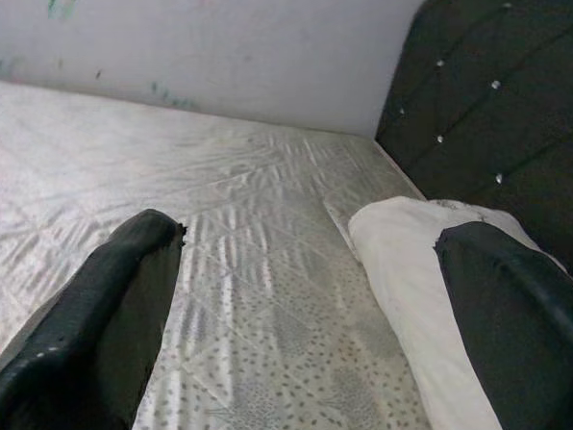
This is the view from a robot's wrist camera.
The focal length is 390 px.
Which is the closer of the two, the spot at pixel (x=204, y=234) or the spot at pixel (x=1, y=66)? Closer: the spot at pixel (x=204, y=234)
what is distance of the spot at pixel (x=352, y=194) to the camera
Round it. Its depth is about 109 cm.
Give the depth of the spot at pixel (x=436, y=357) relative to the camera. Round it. Close to 52 cm.
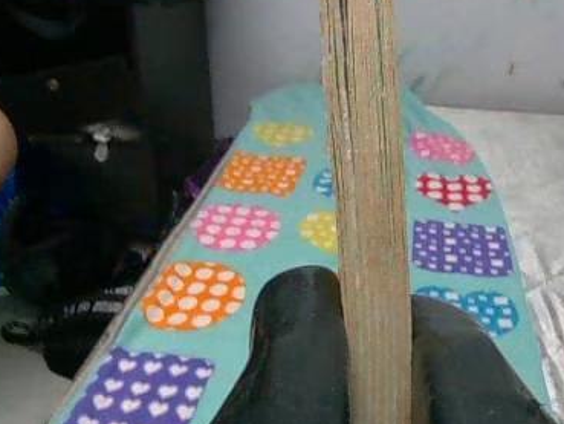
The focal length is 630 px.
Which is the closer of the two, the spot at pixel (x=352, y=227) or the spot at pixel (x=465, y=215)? Closer: the spot at pixel (x=352, y=227)
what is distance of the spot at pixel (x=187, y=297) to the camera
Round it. Its depth is about 73 cm.
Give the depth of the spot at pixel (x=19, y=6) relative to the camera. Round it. Close to 105 cm.
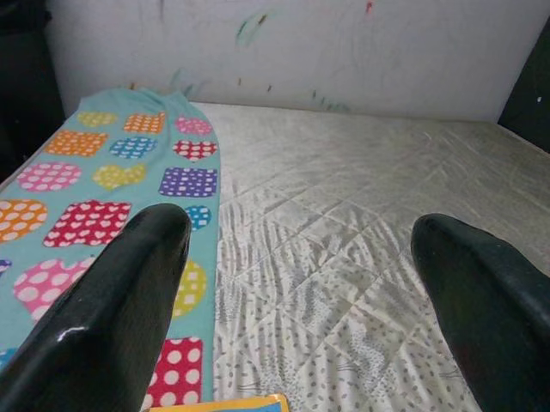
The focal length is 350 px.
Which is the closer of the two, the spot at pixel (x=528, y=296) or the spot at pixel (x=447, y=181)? Closer: the spot at pixel (x=528, y=296)
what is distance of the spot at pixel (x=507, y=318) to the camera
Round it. Its depth is about 6 cm.
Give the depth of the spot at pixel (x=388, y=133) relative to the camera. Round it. Close to 129 cm.
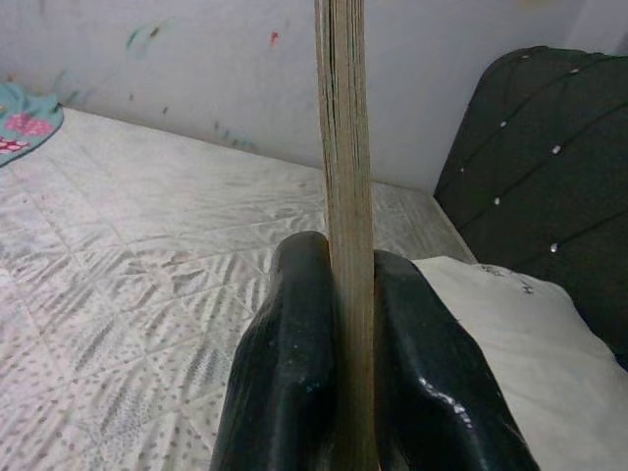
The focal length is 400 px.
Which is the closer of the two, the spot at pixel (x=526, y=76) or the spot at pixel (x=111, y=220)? Closer: the spot at pixel (x=111, y=220)
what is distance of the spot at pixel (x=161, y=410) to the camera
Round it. Its depth is about 50 cm.
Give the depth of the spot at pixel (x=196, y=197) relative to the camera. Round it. Close to 103 cm.
